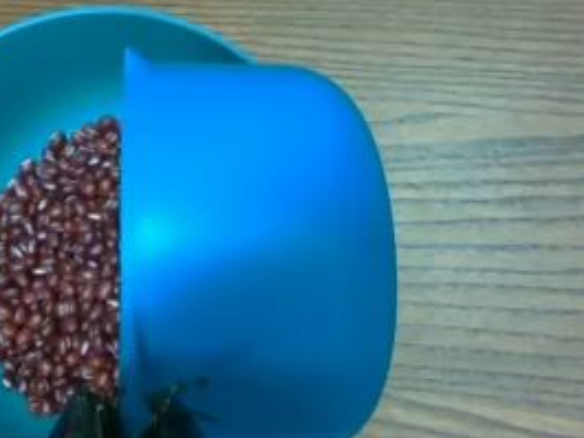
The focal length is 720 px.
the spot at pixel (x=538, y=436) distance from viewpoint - 30.7 centimetres
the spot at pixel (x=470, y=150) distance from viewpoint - 32.2 centimetres
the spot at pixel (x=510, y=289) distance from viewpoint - 31.4 centimetres
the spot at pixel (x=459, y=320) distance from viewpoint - 31.4 centimetres
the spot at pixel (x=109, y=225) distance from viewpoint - 26.4 centimetres
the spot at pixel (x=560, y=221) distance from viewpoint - 31.7 centimetres
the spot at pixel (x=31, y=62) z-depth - 24.4 centimetres
